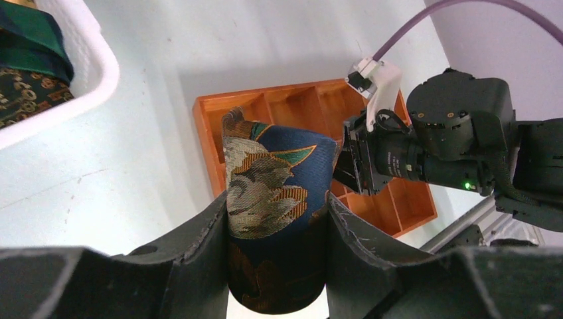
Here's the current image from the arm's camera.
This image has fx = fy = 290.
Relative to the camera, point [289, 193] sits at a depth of 9.9 centimeters.
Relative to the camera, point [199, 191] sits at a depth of 37.6 centimeters.
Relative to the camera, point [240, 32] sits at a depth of 43.8 centimeters.
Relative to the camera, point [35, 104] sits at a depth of 27.8 centimeters.
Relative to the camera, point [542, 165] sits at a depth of 22.4 centimeters.
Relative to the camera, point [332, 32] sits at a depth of 51.7 centimeters.
